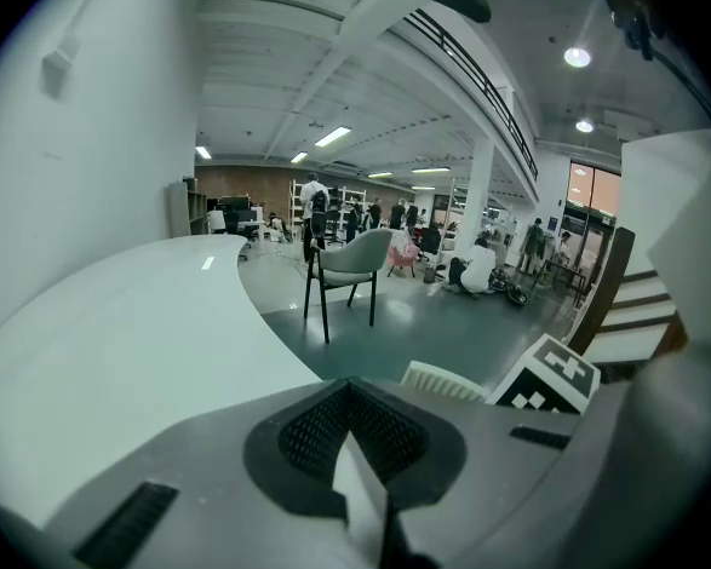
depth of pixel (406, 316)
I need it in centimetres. 175.4 centimetres
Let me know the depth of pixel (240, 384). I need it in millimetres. 112 millimetres
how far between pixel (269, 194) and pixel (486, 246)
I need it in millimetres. 5569 millimetres
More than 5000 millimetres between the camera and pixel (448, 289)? no
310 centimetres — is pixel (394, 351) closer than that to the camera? yes
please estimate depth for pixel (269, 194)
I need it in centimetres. 489.1 centimetres
